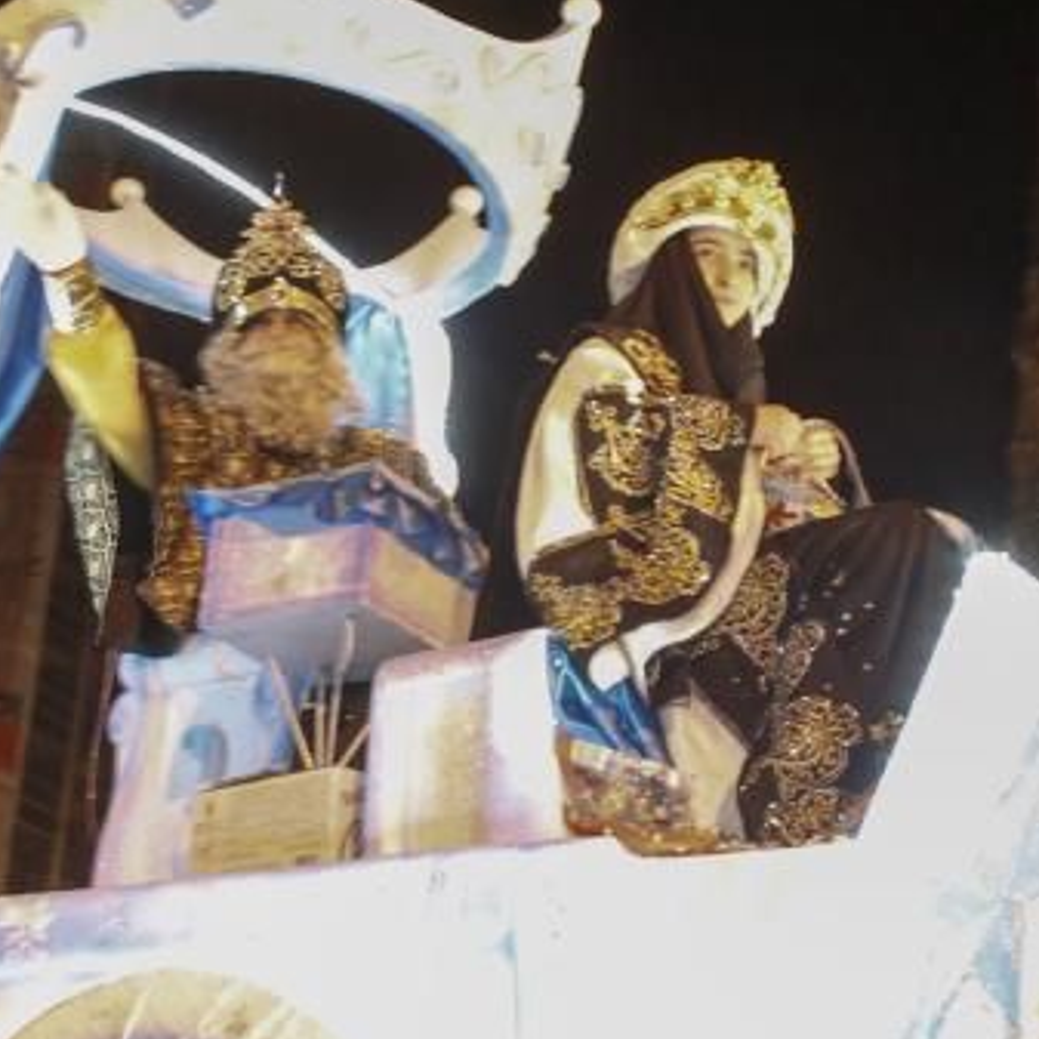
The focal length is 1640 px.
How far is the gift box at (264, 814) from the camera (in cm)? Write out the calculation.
Edge pixels: (190, 830), (360, 812)
Physical size ≈ 30.4 cm
Size in pixels = √((360 − 190)² + (830 − 812)²) = 171 px
Depth = focal length × physical size ÷ size in pixels = 1640 × 30.4 ÷ 171 = 291.6 cm
